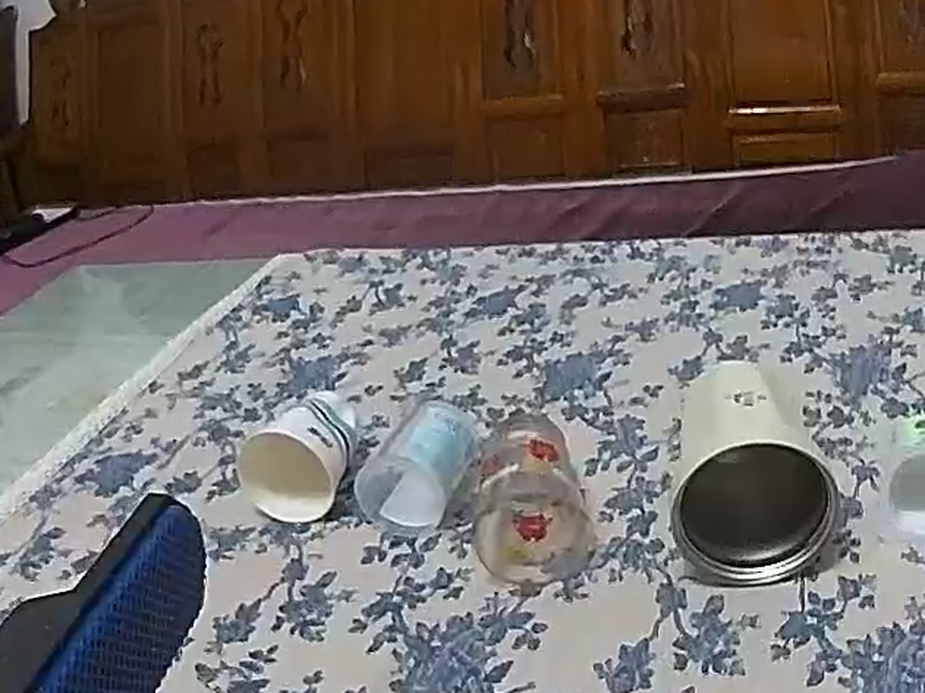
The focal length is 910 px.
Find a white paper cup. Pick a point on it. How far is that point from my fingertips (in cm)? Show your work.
Where the fingertips would meet: pixel (576, 503), depth: about 12.9 cm
White paper cup: pixel (299, 454), depth: about 56.0 cm
Forward = object depth - fingertip depth = 56.0 - 12.9 = 43.1 cm
Right of the fingertips: about -17.6 cm
Down from the fingertips: about 9.4 cm
Straight-line distance = sqrt(forward^2 + right^2 + down^2) = sqrt(43.1^2 + (-17.6)^2 + 9.4^2) = 47.5 cm
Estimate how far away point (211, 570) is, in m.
0.520
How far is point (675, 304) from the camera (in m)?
0.820
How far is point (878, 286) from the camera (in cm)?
79.4
